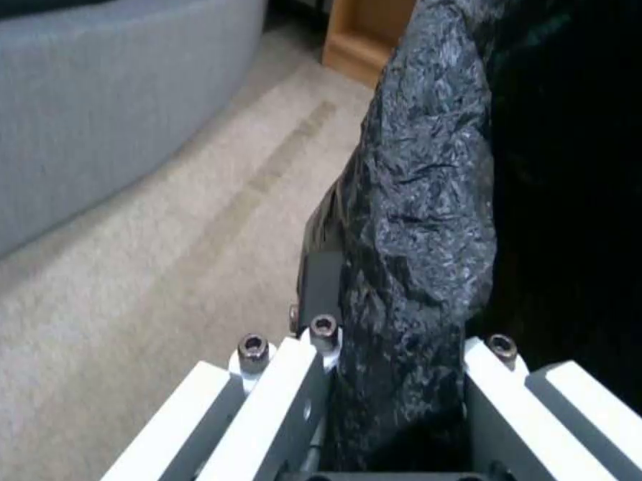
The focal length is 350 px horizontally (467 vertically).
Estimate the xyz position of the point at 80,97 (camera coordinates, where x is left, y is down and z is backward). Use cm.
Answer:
(27.4, -12.3, -39.9)

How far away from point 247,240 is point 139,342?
0.599ft

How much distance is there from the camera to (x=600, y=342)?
18.8cm

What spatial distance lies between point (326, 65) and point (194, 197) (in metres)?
0.683

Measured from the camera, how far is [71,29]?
14.50 inches

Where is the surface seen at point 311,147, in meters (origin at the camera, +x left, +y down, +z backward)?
(0.019, -0.146, -0.733)

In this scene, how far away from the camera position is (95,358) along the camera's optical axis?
34.4cm

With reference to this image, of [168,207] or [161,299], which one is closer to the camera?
[161,299]

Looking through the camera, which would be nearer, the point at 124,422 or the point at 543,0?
the point at 543,0

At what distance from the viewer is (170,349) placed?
0.371m

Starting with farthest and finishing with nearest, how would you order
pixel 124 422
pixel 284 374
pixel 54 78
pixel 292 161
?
pixel 292 161
pixel 54 78
pixel 124 422
pixel 284 374

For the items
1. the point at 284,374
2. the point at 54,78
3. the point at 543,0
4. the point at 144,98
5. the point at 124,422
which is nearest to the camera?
the point at 284,374

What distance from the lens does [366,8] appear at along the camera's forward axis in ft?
4.077

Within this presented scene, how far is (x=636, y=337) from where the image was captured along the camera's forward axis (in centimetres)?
17.6

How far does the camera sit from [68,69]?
1.236 ft

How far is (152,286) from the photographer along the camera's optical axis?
0.415 meters

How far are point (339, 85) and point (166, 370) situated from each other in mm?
809

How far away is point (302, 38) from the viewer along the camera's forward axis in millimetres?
1206

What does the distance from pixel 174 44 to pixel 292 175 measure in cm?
24.6

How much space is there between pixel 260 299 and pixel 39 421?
227mm

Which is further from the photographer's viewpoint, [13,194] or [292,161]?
[292,161]

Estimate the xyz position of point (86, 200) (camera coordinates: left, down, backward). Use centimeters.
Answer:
(30.4, -3.9, -45.5)

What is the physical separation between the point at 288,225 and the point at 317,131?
11.48 inches
